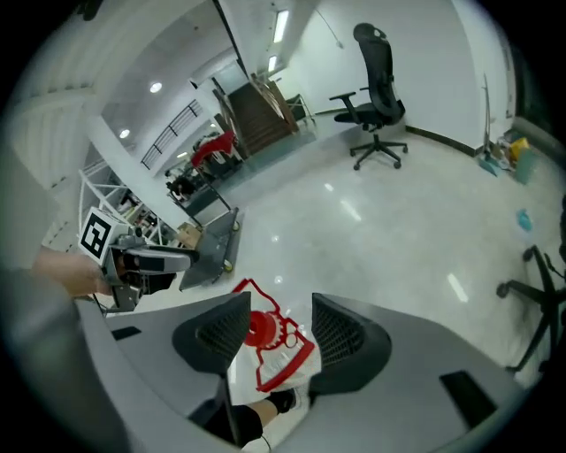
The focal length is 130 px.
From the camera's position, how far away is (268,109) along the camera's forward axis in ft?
10.402

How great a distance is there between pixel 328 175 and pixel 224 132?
2.719 m

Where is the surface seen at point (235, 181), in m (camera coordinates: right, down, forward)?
(-0.692, -0.746, 1.949)

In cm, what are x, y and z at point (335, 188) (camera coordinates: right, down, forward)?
(50.4, -38.1, 113.2)

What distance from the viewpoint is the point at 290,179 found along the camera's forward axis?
5.475 feet

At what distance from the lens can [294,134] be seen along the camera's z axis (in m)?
2.602

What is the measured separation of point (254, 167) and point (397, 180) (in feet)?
6.181

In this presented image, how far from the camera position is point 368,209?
2.662ft

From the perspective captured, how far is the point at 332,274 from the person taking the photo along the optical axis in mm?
667

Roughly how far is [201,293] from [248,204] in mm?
1222

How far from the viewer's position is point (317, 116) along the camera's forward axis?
3.219m

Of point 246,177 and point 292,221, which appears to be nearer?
point 292,221

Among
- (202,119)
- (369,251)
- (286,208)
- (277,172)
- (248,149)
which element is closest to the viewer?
(369,251)

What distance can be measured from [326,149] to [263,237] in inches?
50.49

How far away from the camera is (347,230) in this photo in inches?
31.39

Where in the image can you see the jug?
(265, 340)

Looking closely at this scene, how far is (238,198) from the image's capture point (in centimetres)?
180.0

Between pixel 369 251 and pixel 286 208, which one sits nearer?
pixel 369 251
